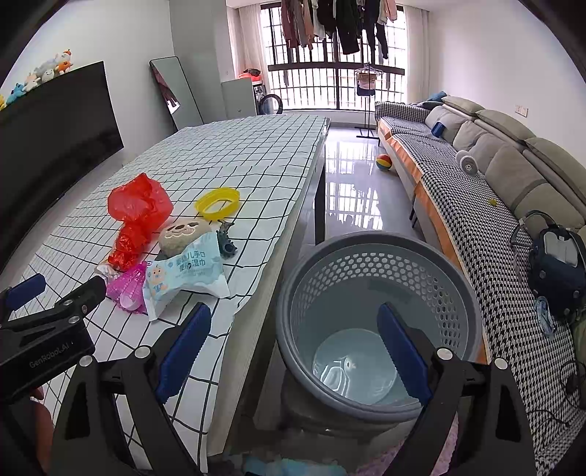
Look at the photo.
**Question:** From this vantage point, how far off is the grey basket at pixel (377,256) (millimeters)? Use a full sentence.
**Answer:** Relative to the camera, the grey basket at pixel (377,256) sits at a depth of 346 millimeters.

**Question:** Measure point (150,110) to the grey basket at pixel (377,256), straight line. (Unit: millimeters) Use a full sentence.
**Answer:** The grey basket at pixel (377,256) lies at a distance from point (150,110) of about 2276 millimeters.

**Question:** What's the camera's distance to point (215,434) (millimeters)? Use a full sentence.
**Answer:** Judging by eye, point (215,434) is 132 millimeters from the camera.

